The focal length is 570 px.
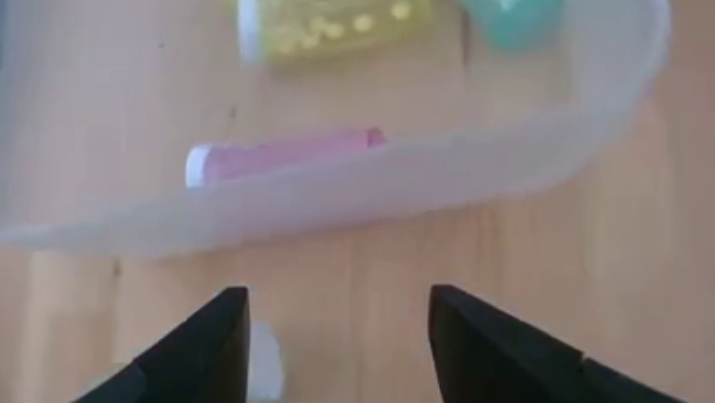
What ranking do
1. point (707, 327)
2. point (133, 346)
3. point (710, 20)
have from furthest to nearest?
point (133, 346), point (710, 20), point (707, 327)

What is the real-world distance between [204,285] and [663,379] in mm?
141

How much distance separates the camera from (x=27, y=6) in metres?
0.195

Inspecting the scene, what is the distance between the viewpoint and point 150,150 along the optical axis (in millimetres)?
222

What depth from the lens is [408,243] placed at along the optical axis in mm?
180

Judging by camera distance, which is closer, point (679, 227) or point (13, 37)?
point (679, 227)

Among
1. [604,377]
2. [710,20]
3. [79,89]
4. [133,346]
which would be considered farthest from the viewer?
[79,89]

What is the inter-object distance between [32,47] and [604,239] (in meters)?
0.198

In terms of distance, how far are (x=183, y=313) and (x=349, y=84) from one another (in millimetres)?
101

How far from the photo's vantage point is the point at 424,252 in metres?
0.178

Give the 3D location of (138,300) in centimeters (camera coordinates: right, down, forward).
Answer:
(-8.2, 3.7, 20.3)

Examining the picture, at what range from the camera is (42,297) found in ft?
0.716

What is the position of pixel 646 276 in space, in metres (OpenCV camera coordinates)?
(0.076, 0.020, 0.159)

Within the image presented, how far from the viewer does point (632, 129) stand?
0.171 metres

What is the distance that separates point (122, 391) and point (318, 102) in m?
0.155

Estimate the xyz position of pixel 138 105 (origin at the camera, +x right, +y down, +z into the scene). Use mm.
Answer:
(-93, -41, 231)

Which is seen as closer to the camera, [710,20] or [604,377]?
[604,377]

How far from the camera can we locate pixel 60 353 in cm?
20.7

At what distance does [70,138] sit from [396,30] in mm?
149

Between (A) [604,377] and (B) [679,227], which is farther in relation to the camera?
(B) [679,227]

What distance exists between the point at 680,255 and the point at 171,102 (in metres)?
0.184

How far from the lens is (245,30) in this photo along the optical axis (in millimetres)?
203

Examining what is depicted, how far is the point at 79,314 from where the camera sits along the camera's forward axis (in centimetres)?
21.0
